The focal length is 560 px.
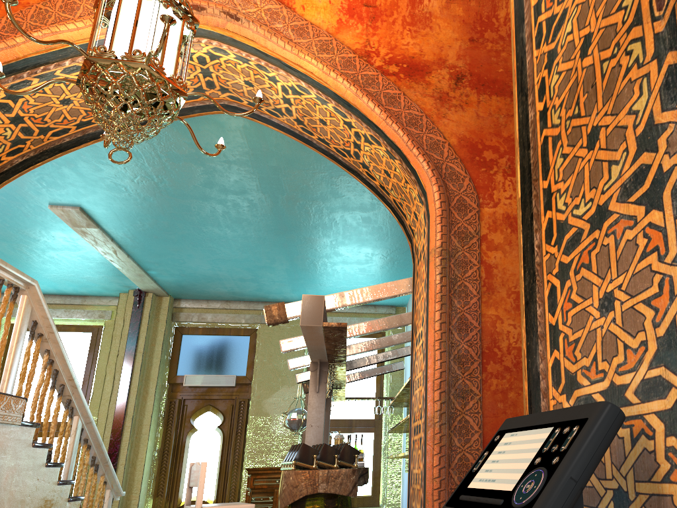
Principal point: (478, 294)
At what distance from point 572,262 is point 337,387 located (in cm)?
716

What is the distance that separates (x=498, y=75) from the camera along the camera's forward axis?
4504 millimetres

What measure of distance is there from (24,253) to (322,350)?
20.3 feet

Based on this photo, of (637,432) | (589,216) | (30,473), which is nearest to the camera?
(637,432)

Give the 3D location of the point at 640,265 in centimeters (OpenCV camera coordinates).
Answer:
(31, -5, 104)

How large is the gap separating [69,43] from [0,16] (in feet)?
6.38

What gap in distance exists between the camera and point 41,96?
413cm

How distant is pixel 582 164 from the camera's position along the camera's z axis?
4.39ft

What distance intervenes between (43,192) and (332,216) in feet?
10.8

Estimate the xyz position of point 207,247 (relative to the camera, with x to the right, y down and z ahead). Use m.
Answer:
(-3.99, -0.70, 8.39)

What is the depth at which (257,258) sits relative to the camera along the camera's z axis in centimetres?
889

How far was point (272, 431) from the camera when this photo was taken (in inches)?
418

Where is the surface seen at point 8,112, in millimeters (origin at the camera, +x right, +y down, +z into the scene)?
(-3398, -1319, 4078)

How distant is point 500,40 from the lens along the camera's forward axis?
454 cm

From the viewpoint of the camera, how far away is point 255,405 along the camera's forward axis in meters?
10.7

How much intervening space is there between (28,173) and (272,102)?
351 centimetres

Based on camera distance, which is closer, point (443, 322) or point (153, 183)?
point (443, 322)

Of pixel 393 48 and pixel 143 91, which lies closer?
pixel 143 91

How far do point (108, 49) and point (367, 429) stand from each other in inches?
364

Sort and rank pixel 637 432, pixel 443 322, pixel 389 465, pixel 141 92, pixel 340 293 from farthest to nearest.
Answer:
pixel 389 465 > pixel 340 293 > pixel 443 322 > pixel 141 92 > pixel 637 432

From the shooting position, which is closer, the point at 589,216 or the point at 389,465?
the point at 589,216

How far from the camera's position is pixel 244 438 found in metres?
10.7

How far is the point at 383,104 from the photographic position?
165 inches
